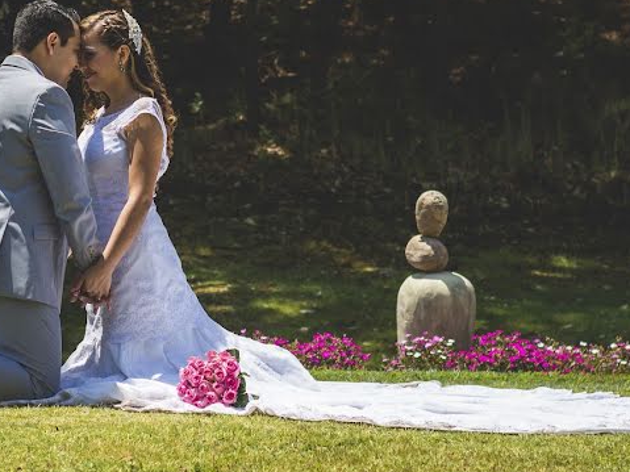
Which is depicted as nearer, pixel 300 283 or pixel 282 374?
pixel 282 374

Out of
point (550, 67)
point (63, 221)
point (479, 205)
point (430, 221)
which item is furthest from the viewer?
point (550, 67)

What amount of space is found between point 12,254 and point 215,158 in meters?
13.1

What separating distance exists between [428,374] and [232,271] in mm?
6183

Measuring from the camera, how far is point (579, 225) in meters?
17.8

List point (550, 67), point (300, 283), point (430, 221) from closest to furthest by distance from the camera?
point (430, 221) → point (300, 283) → point (550, 67)

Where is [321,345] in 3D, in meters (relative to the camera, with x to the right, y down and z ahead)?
(0.05, 0.87, 10.85)

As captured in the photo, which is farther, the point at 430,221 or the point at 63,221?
the point at 430,221

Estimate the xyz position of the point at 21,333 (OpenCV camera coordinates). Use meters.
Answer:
(-1.51, 0.50, 7.00)

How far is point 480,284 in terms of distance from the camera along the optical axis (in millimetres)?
15149

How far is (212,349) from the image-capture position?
777 cm

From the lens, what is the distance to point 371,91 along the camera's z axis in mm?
21664

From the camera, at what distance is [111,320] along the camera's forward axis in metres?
7.73

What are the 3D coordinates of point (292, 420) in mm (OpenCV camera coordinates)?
(-117, 954, 7096)

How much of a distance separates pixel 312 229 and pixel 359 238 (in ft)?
2.18

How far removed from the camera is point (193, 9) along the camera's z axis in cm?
2529

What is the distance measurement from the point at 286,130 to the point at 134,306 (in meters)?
13.2

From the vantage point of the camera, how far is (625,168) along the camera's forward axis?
19531 mm

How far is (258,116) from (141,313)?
13443mm

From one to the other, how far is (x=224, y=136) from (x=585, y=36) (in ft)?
22.2

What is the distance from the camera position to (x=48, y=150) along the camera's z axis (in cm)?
687

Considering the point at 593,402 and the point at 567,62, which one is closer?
the point at 593,402

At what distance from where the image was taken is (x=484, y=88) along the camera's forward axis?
72.5ft
